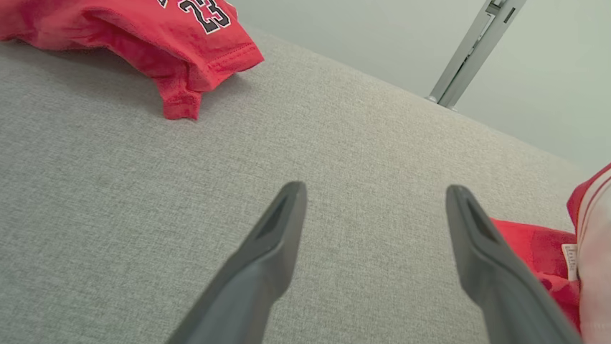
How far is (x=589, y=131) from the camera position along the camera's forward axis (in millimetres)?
819

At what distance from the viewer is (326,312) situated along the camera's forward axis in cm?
21.8

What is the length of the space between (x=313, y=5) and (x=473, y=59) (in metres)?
0.391

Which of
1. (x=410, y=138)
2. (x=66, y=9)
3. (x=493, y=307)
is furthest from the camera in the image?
(x=410, y=138)

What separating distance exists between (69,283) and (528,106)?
954 millimetres

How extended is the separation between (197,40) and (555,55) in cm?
81.8

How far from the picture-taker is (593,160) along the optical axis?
860 mm

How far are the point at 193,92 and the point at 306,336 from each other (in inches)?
7.68

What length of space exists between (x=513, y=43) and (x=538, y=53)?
0.214 feet

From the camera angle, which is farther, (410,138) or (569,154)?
(569,154)

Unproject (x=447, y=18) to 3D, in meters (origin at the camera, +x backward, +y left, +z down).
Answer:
(-0.739, -0.314, -0.343)

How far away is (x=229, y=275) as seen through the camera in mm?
75

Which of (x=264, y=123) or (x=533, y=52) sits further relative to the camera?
(x=533, y=52)

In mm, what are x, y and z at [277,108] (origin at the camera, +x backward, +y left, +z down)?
(-342, 26, -61)

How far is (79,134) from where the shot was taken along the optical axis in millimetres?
259

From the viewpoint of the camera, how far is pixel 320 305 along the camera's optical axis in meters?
0.220

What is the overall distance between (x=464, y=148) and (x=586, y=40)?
1.938 feet

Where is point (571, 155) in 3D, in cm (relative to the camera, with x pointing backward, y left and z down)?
(-87.0, -74.0, -4.8)

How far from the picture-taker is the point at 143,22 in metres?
0.244

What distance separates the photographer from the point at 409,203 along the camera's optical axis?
0.299 meters

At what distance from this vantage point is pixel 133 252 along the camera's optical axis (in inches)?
8.45

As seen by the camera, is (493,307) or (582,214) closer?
(493,307)

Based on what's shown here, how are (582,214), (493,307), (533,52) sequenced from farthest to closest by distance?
(533,52)
(582,214)
(493,307)
